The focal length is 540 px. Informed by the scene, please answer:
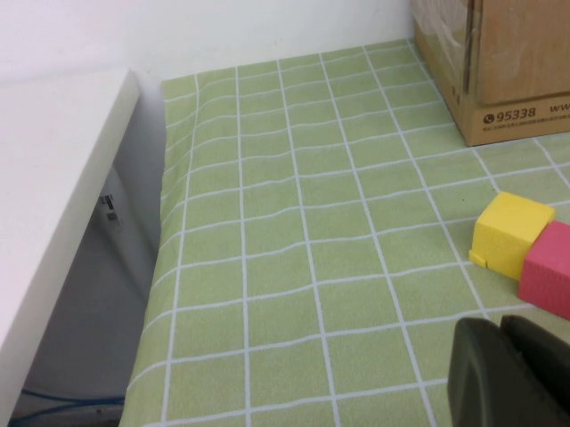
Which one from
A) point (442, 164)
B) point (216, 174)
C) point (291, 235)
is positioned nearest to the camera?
point (291, 235)

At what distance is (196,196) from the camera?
45.6 centimetres

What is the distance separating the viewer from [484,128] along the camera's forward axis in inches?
16.88

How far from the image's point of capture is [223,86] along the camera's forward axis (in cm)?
60.1

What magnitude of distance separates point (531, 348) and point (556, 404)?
19 mm

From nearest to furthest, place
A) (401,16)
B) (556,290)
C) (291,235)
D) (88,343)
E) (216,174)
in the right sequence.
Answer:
(556,290) < (291,235) < (216,174) < (401,16) < (88,343)

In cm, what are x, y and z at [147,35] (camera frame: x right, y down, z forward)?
(-15.1, -20.8, 60.4)

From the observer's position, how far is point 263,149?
49.4 cm

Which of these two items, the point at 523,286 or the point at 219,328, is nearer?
the point at 523,286

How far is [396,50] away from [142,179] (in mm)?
370

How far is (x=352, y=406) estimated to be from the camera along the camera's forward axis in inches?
11.49

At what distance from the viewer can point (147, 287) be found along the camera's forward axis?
2.631 ft

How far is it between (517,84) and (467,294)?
0.557 feet

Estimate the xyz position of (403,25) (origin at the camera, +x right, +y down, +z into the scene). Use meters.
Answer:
(0.135, -0.220, 0.606)

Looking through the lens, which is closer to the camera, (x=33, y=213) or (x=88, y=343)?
(x=33, y=213)

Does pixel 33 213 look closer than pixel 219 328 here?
No

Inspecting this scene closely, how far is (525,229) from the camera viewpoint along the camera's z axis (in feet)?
1.05

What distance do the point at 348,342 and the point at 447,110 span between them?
26.5 centimetres

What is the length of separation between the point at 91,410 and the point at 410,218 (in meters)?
0.93

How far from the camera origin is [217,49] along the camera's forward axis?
61.8 cm

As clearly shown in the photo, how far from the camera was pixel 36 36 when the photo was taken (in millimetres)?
601

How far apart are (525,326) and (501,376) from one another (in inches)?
0.92

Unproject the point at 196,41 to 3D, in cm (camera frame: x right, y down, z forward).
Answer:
(-9.7, -20.4, 61.0)
